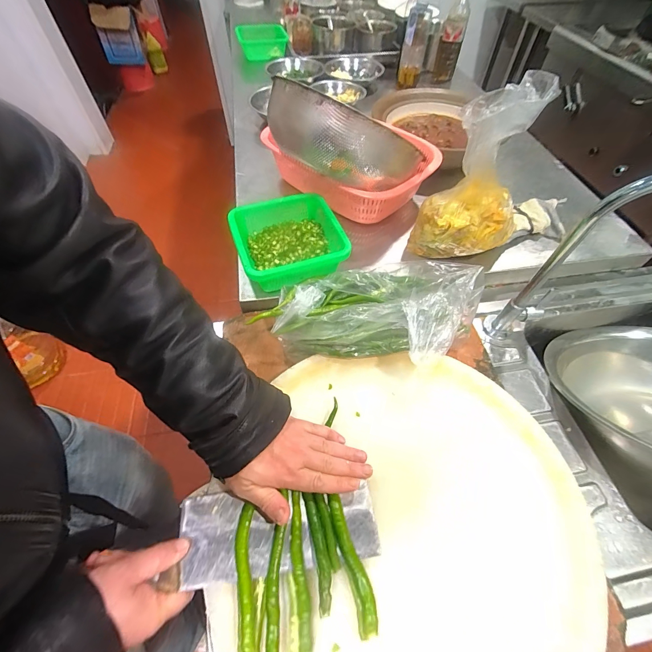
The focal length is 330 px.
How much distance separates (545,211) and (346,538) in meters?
0.718

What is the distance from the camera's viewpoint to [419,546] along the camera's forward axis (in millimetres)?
361

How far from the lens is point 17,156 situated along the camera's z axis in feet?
0.692

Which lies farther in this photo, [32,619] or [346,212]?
[346,212]

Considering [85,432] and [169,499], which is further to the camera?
[169,499]

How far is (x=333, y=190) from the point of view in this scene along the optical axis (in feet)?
2.029

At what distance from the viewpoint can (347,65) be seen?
1130 mm

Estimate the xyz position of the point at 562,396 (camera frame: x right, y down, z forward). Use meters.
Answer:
(0.380, 0.113, 0.538)

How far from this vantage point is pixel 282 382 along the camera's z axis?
452 mm

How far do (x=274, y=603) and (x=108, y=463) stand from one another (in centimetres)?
37.6

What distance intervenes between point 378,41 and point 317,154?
3.235 feet

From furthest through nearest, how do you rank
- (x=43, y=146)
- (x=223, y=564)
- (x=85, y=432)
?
(x=85, y=432) > (x=223, y=564) > (x=43, y=146)

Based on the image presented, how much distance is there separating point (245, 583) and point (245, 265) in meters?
0.395

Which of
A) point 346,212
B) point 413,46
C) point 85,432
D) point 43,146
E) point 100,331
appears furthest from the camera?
point 413,46

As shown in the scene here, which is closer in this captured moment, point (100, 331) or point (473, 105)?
point (100, 331)

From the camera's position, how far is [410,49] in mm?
1026

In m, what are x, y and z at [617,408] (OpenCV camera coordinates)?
(0.568, 0.161, 0.650)

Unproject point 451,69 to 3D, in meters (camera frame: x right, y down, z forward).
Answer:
(0.447, -0.912, 1.189)

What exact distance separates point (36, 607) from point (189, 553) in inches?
4.56

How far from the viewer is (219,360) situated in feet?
1.130

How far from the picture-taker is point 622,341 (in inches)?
27.20

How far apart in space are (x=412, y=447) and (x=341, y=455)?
0.309 ft

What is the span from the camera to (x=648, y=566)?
407mm
